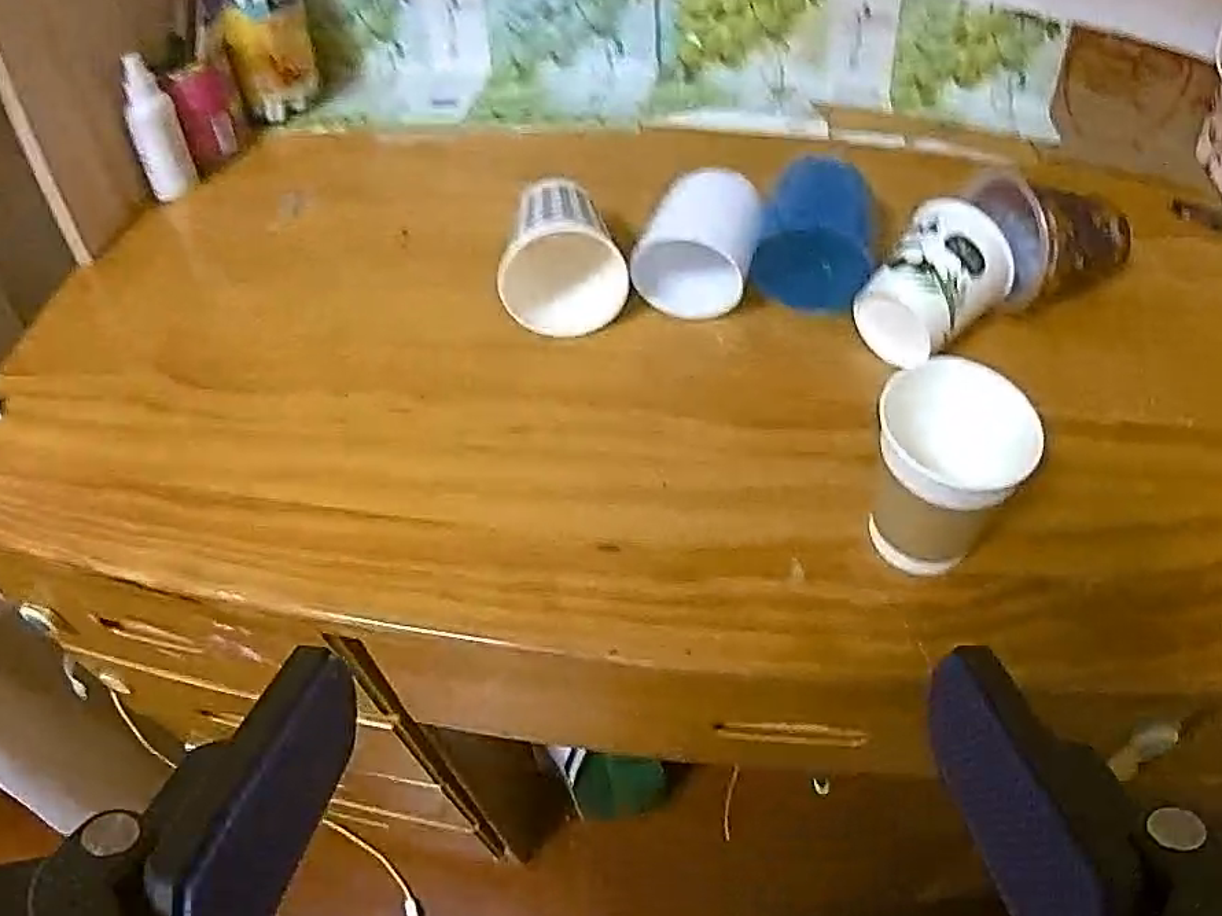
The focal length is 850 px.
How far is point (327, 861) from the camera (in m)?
0.939
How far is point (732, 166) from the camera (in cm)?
61.4
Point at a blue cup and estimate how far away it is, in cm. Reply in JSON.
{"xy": [817, 223], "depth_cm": 46.5}
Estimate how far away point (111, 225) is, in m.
0.595
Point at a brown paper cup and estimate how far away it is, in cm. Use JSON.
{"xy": [961, 434], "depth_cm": 35.0}
